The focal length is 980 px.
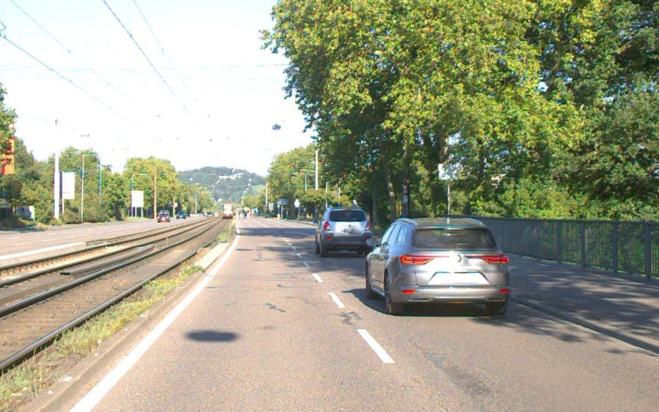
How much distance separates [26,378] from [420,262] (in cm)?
613

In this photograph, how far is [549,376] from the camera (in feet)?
30.8

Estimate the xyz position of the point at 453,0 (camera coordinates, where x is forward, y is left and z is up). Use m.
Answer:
(44.21, -5.53, 8.80)

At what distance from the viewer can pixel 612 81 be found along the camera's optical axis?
53579 millimetres

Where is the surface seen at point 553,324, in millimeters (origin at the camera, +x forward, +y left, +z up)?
(13968, -3156, -1596)

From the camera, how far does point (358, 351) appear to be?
10884mm

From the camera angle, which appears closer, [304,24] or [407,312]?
[407,312]

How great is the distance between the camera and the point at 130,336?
11040 mm

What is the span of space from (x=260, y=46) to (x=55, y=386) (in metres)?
37.2

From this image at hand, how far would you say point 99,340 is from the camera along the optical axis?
11.2 metres

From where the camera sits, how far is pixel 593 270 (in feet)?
76.8

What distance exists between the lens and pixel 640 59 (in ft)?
172

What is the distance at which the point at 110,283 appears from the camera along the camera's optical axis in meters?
22.4

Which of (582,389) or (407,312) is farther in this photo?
(407,312)

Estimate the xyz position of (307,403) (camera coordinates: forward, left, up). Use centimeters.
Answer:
(788, 18, -151)

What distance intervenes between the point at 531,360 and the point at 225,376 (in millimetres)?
3370

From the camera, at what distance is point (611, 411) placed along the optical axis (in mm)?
7748

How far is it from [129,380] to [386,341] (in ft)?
13.5

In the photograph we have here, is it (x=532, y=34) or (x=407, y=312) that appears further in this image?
(x=532, y=34)

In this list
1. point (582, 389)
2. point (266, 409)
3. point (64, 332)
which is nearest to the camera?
point (266, 409)

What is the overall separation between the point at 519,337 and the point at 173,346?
14.2 ft

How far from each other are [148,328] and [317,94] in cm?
4000

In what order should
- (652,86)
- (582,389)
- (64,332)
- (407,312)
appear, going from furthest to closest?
(652,86), (407,312), (64,332), (582,389)
